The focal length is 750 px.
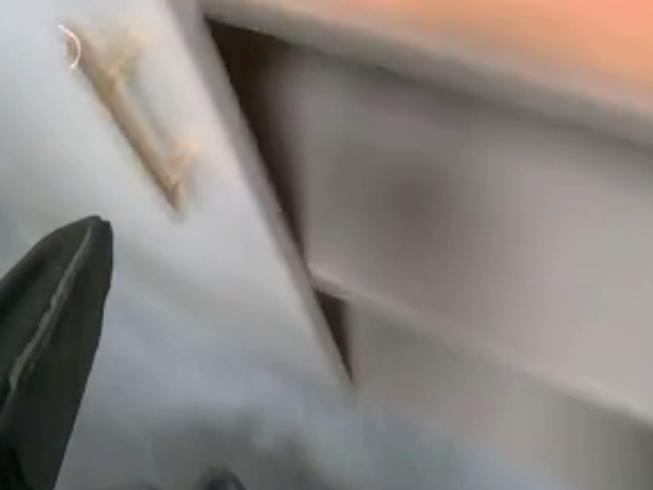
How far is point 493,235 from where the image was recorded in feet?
1.686

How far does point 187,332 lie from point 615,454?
53.5cm

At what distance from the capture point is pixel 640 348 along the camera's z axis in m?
0.463

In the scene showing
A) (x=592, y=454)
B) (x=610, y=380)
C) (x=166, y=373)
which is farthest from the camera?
(x=166, y=373)

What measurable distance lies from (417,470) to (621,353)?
1.394 ft

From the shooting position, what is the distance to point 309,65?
0.605 m

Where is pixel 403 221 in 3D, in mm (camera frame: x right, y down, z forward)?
(54, -16, 532)

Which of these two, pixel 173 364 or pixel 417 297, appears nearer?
pixel 417 297

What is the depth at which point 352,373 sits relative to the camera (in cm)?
77.9

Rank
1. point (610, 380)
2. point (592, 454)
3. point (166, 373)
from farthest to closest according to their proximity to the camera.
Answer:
1. point (166, 373)
2. point (592, 454)
3. point (610, 380)

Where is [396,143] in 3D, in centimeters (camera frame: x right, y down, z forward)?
(5.2, -7.5, 55.9)

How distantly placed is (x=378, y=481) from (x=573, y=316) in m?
0.436

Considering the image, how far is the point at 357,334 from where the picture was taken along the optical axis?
0.788 meters

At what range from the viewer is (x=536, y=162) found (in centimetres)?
52.9

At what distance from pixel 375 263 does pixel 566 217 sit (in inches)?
5.23

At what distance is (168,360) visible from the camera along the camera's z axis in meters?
0.963

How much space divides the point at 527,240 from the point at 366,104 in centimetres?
16.5

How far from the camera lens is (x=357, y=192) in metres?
0.549

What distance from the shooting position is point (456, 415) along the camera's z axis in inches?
28.93

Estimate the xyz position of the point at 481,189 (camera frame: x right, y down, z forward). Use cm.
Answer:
(10.9, -3.9, 53.0)

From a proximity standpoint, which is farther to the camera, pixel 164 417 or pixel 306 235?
pixel 164 417

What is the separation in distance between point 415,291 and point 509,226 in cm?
7.8

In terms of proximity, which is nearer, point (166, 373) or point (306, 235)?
point (306, 235)
